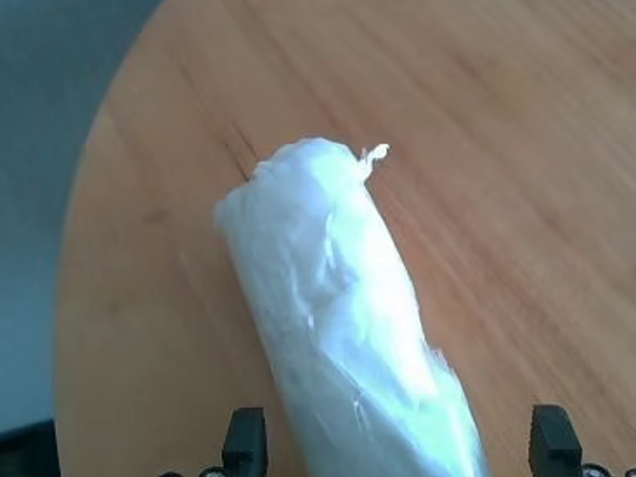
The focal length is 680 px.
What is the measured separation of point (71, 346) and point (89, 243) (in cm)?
3.9

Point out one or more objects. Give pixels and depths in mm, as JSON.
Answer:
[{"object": "small white crinkled sandbag", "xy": [350, 340], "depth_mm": 165}]

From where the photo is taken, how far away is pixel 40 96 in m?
0.502

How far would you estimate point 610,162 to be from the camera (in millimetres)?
245

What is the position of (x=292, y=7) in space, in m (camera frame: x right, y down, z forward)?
(-0.011, -0.104, 0.306)

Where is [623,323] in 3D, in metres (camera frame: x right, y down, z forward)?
(0.097, 0.027, 0.210)

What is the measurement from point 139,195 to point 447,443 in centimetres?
15.3

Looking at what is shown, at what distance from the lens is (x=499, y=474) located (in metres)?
0.190

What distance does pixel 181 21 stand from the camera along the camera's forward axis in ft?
1.007

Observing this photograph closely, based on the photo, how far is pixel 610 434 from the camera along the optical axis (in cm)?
19.2

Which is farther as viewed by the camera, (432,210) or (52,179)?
(52,179)

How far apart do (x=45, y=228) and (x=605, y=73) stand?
504 millimetres

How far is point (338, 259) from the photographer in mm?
176

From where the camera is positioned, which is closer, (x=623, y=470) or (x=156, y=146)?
(x=623, y=470)

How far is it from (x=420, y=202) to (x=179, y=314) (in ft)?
0.301

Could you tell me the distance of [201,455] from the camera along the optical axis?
0.200 m

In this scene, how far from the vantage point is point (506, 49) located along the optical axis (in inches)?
11.06

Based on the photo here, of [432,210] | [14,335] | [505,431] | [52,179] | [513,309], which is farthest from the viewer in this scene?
[14,335]
